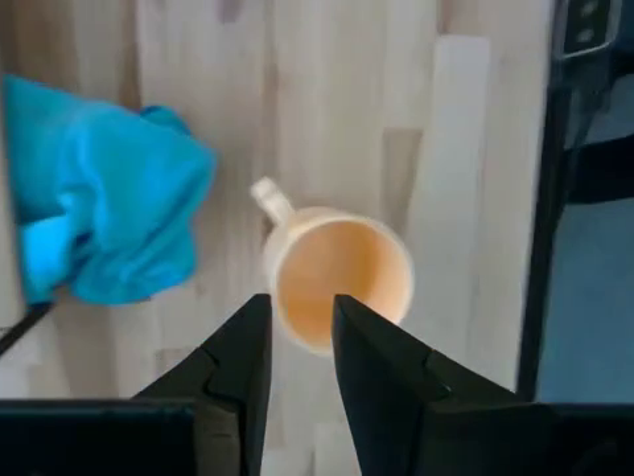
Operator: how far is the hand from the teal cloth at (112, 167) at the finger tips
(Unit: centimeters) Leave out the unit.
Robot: 20.3
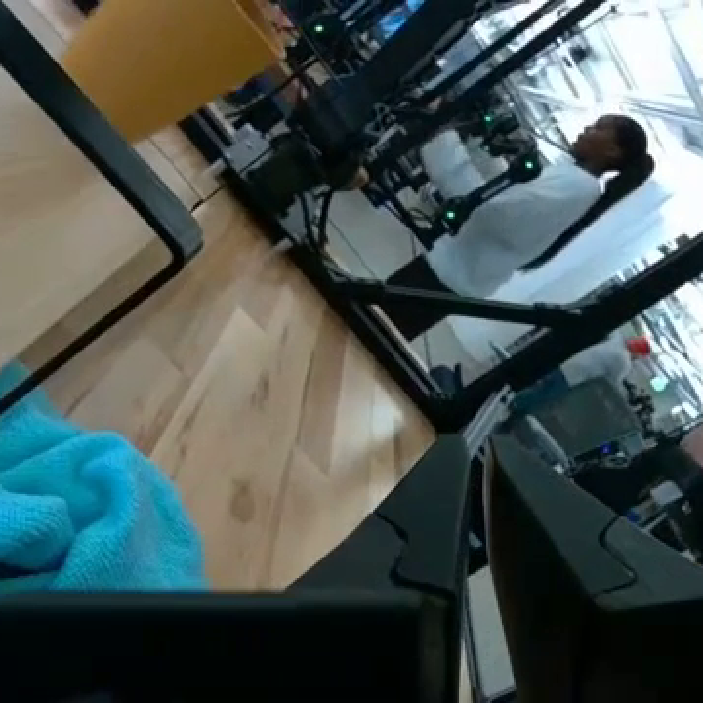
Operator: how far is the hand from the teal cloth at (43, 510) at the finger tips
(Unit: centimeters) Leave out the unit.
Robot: 16.2
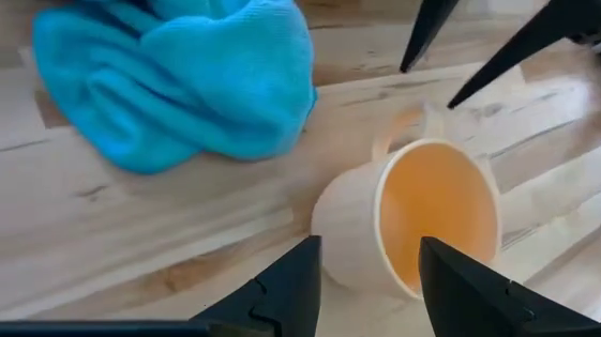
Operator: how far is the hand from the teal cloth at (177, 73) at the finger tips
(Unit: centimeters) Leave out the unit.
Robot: 13.7
